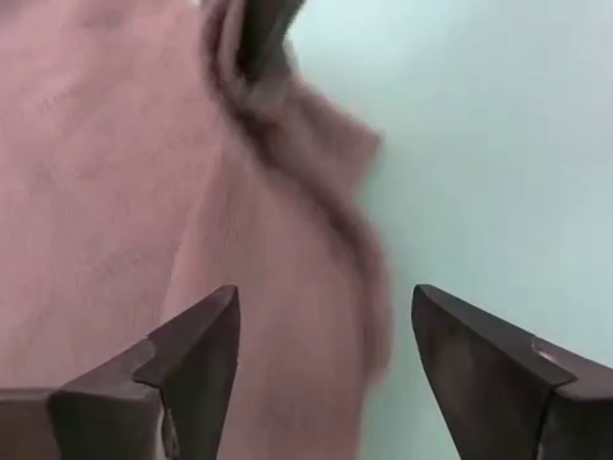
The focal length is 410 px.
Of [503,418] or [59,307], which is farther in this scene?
[59,307]

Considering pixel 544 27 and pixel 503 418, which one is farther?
pixel 544 27

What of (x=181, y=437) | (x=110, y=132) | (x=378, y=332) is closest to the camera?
(x=181, y=437)

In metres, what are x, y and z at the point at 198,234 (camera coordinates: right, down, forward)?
(-0.055, 0.002, 0.209)

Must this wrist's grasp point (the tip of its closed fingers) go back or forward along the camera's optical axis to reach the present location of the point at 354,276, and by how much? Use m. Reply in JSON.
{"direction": "forward", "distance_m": 0.086}

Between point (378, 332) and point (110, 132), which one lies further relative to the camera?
point (110, 132)

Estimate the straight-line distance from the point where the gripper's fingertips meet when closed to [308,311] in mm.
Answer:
82

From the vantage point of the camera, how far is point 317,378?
0.583 feet

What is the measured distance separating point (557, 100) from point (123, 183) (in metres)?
0.24

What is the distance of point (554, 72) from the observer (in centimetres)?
22.2

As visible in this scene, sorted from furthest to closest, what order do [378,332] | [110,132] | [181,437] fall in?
[110,132] > [378,332] > [181,437]

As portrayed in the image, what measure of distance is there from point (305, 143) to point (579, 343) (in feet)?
0.49

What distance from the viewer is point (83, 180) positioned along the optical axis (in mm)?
241

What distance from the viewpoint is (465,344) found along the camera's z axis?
0.265 feet

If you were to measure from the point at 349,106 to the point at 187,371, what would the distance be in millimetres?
197

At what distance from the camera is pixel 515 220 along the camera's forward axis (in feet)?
0.63

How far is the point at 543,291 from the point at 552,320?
0.01 meters

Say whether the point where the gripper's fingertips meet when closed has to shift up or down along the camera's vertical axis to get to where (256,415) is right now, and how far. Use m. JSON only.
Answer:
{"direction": "down", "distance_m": 0.059}

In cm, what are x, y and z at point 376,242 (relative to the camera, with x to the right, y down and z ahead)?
(3.3, 0.6, 19.7)

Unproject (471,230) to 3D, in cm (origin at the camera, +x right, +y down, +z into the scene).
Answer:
(7.5, 0.0, 19.2)

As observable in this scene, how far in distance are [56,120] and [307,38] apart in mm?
171

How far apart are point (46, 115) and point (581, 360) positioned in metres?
0.31

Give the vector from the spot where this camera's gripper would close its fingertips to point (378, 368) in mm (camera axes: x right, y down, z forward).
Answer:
(26, 40, 69)

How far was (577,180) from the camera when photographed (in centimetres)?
19.5

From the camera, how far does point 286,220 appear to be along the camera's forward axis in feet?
0.68

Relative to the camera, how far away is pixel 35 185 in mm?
246

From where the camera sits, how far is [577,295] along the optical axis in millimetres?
173
